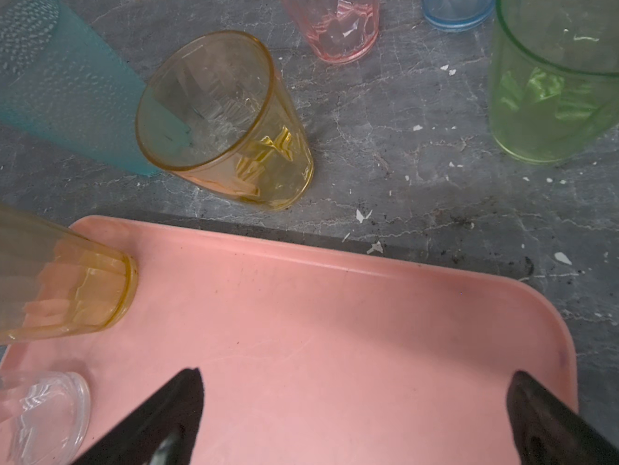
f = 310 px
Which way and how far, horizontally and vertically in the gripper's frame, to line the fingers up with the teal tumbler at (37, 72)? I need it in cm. 17.5 cm left, 7.1 cm up
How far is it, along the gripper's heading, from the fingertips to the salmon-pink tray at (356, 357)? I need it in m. 0.068 m
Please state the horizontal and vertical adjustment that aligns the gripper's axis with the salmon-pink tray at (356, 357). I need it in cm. 0.3 cm right, 7.4 cm down
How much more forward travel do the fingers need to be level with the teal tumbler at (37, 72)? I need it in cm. 12.8 cm
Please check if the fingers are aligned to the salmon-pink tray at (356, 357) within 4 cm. No
